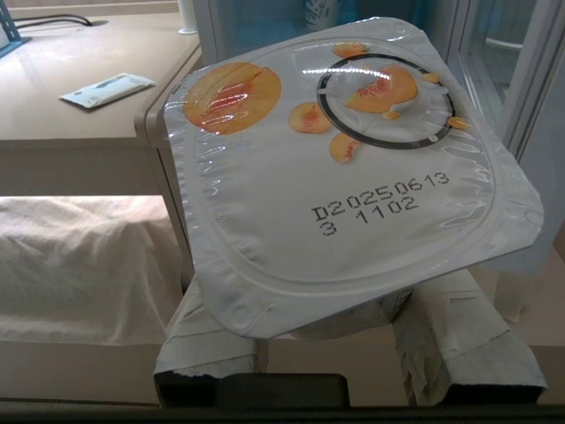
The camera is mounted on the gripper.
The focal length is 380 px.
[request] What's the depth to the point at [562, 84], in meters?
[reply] 0.191 meters
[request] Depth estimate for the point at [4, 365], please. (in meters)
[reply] 0.977 meters
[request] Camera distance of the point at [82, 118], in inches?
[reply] 22.0 inches
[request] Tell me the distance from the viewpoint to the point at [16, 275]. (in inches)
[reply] 34.5 inches
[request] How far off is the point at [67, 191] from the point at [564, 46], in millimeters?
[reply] 613 millimeters
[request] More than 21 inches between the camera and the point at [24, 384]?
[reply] yes
